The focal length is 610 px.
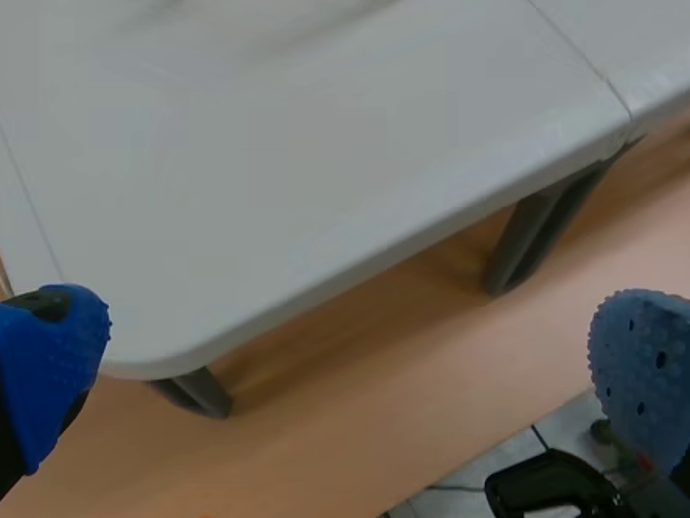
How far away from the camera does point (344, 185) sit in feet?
0.870

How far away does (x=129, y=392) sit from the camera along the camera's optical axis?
454 millimetres

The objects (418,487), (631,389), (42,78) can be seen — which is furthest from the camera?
(418,487)

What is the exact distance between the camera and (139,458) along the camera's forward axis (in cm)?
43.5

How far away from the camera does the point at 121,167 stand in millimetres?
266

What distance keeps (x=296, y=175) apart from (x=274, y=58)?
0.210 ft

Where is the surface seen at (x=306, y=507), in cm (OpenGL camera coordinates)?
(-2.7, -17.7, -42.5)

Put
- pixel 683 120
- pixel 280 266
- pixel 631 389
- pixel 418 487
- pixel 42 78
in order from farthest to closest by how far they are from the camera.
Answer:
pixel 683 120 > pixel 418 487 > pixel 42 78 > pixel 280 266 > pixel 631 389

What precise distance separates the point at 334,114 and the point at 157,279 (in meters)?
0.108

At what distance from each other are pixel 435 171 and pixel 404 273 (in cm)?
23.3

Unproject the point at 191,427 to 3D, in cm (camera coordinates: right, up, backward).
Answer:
(-11.5, -12.6, -44.5)

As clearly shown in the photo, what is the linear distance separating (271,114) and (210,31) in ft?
0.189

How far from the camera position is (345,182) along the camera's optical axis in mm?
265

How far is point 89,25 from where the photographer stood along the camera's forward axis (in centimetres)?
29.7

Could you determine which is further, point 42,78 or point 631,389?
point 42,78

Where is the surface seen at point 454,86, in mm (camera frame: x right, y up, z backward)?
(49, 78, -285)

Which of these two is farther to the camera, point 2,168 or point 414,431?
point 414,431

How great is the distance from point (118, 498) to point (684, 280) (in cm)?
46.3

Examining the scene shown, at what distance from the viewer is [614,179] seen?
531 millimetres

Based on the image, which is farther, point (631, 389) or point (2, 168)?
point (2, 168)

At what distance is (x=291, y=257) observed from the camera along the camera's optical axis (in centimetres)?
25.2

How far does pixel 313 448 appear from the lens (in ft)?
1.446

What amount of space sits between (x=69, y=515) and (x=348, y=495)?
20.4cm
